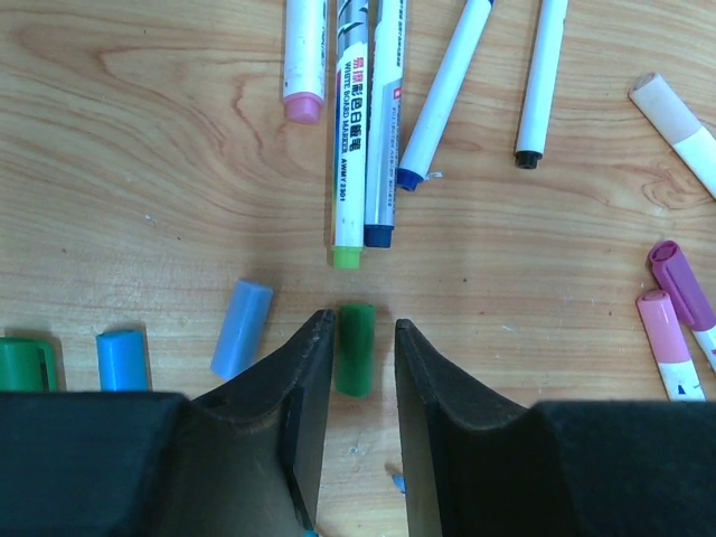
the depth at the black cap at (x=526, y=159)? Round it.
Answer:
Maybe 16 cm.
What's the remaining forward stroke to the purple cap at (x=672, y=271)? Round it.
Answer:
Something like 4 cm.
What's the distance from the claw tips to the pink cap at (x=667, y=341)? Round it.
Answer:
That's about 13 cm.
pointing line of jaws within 4.6 cm of the black cap at (x=526, y=159)
(Y/N)
Answer:
N
Tell me the sideways distance I'd have to cover to line up with the purple cap at (x=672, y=271). Round it.
Answer:
Approximately 13 cm right.
Please tell me the depth of the green cap at (x=356, y=318) as seen from the camera. Round it.
Answer:
The depth is 15 cm.
